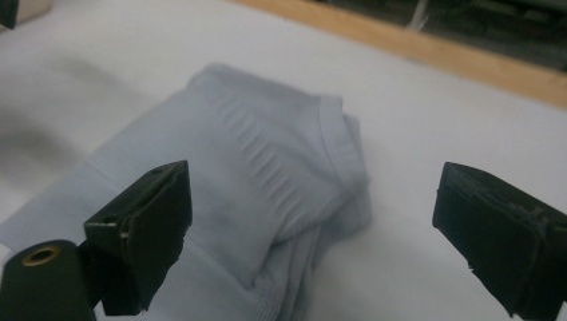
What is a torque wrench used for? It is used to tighten a bolt or nut to a specific torque.
Estimate, in the real 3D scene, the distance from the surface at <261, 301> to the cloth @ <242, 181>. Tell me briefly. Around 5.3 cm, point to point.
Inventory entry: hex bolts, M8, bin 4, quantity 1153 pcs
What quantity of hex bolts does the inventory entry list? The entry lists 1153 pcs of hex bolts.
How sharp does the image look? Soft and slightly blurry
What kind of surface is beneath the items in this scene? They are on a flat, white surface.
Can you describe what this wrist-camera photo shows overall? A folded or crumpled piece of pale blue-grey fabric with a ribbed band lies on a flat white surface. Two dark gripper fingers reach in from the left and right sides of the view. A light brown edge and a darker background can be seen at the top.
